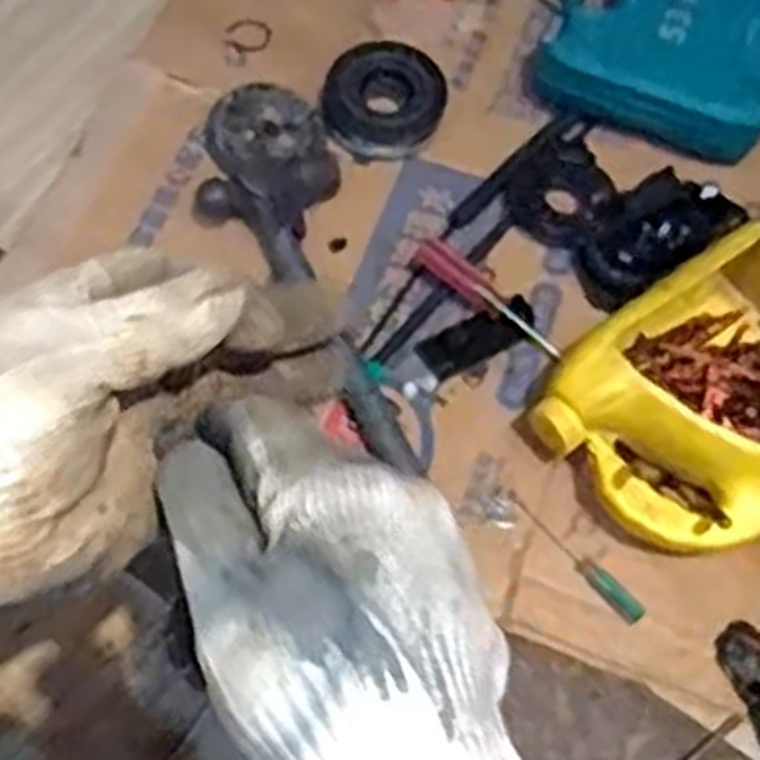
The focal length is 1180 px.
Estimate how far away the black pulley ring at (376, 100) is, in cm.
100.1
